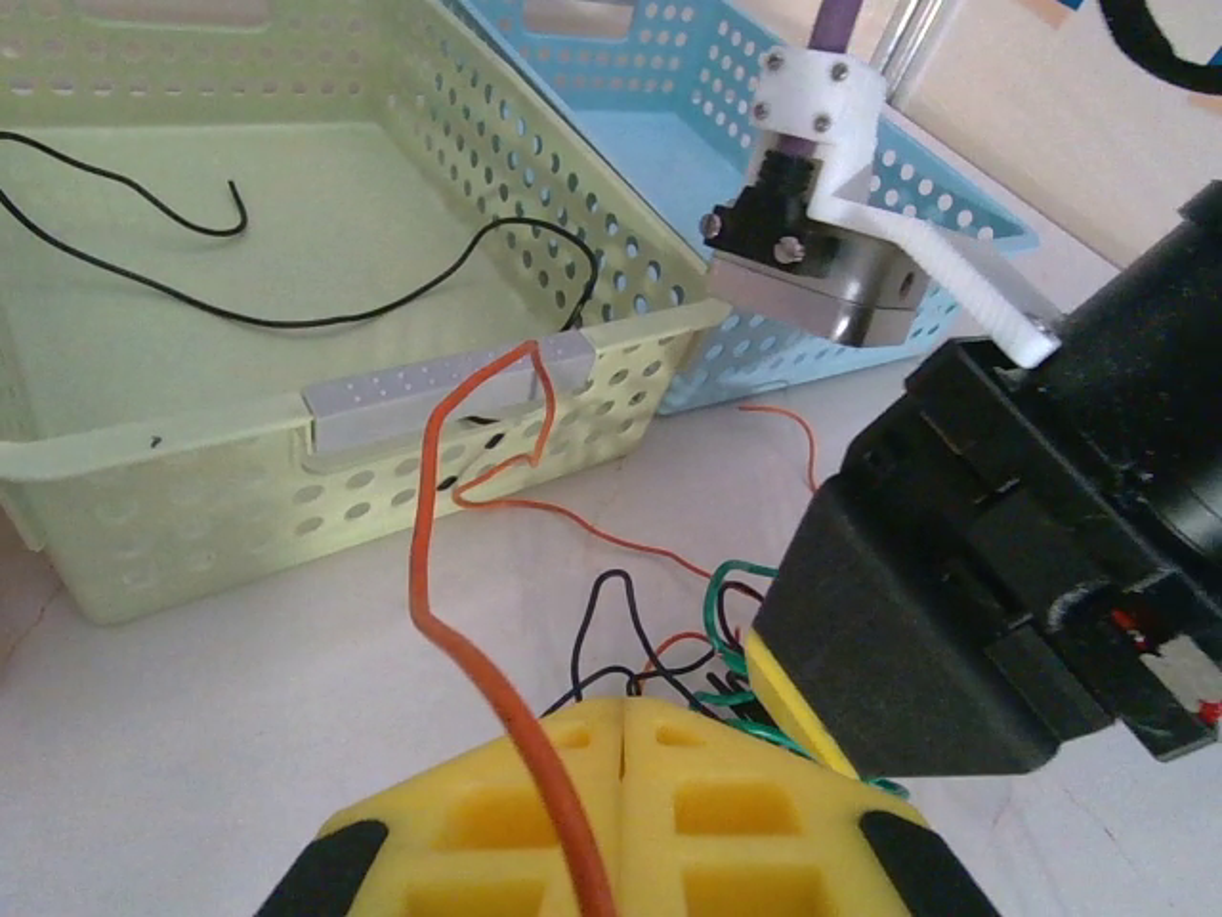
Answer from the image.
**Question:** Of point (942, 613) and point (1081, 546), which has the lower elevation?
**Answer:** Point (942, 613) is lower.

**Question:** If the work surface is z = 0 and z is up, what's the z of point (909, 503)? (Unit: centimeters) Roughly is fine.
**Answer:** It's 13 cm up.

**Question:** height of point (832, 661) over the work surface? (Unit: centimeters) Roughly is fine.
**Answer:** Its height is 10 cm.

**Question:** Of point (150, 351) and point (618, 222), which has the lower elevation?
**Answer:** Point (150, 351) is lower.

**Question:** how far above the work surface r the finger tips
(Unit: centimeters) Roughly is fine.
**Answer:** The drop is 12 cm.

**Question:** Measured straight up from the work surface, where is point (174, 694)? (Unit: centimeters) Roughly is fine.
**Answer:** Its height is 0 cm.

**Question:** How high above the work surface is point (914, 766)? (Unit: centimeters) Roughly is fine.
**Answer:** Its height is 9 cm.

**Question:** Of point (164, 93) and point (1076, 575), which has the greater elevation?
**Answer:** It's point (1076, 575).

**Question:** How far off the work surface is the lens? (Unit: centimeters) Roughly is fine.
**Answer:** It's 21 cm up.

